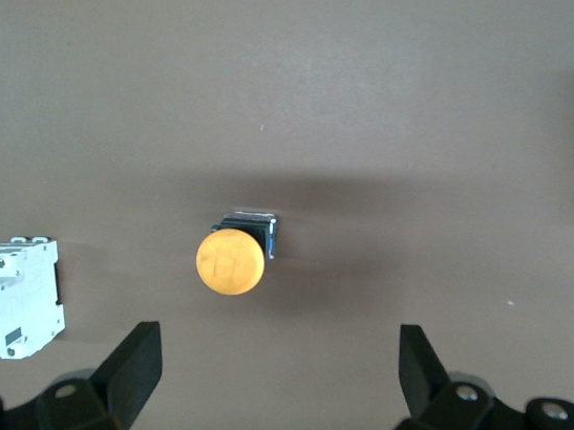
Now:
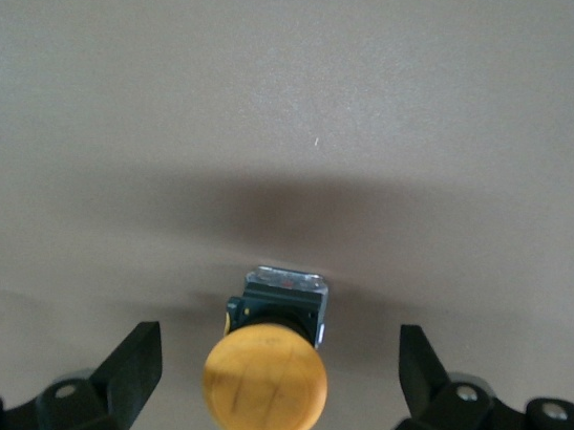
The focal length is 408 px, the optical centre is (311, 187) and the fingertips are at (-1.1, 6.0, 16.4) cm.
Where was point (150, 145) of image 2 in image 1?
[156, 140]
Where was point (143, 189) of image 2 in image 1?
[154, 169]
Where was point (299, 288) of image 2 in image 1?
[256, 219]
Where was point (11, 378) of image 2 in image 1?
[86, 300]
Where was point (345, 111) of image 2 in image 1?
[278, 106]
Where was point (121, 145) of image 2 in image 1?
[138, 141]
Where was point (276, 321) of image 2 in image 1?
[235, 230]
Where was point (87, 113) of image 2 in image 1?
[114, 123]
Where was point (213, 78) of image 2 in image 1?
[192, 93]
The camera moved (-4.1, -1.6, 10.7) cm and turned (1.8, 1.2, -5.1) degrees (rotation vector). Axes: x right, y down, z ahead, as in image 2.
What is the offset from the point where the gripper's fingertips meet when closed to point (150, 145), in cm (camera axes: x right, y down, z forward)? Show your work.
In image 1: (156, 140)
Lens distortion: small
Without the rotation = (156, 140) rotated by (-1.8, -1.2, 5.1) degrees = (151, 139)
Shift in y = 139 - 145 = -6 px, too small to triangulate
Depth ≈ 19.4 cm
Right of the camera = (x - centre x) · depth / focal length = (150 - 311) · 19.4 / 408 = -7.7 cm
Down from the camera = (y - centre y) · depth / focal length = (145 - 187) · 19.4 / 408 = -2.0 cm
From the fingertips = (right, down, depth) - fingertips = (-7.7, -2.0, 19.4) - (-1.1, 6.0, 16.4) = (-6.6, -8.0, 3.0) cm
Between the fingers? no
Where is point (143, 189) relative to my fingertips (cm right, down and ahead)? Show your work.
In image 1: (154, 169)
Lens distortion: small
Without the rotation = (154, 169) rotated by (-1.8, -1.2, 5.1) degrees = (146, 167)
Shift in y = 167 - 189 = -22 px
Pixels from centre = 167 - 187 = -20 px
Depth = (focal length · move down - pixels from centre · move ahead) / shift = (408 · (-1.6) - (-20) · 10.7) / (-22) = (-652.8 - (-214)) / (-22) = -438.8 / (-22) = 19.9 cm
Right of the camera = (x - centre x) · depth / focal length = (143 - 311) · 19.9 / 408 = -8.2 cm
Down from the camera = (y - centre y) · depth / focal length = (189 - 187) · 19.9 / 408 = 0.1 cm
From the fingertips = (right, down, depth) - fingertips = (-8.2, 0.1, 19.9) - (-1.1, 6.0, 16.4) = (-7.1, -5.9, 3.5) cm
Between the fingers? no
